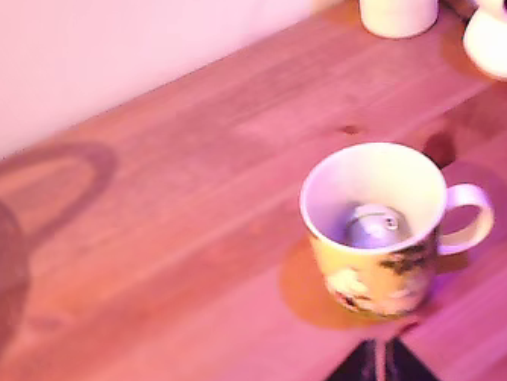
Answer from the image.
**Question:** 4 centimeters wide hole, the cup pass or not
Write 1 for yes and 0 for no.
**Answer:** 0

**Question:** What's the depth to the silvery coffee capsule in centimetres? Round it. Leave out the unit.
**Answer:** 42

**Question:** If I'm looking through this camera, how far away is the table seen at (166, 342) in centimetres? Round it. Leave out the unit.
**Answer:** 42

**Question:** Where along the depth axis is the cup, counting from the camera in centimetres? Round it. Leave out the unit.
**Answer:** 38

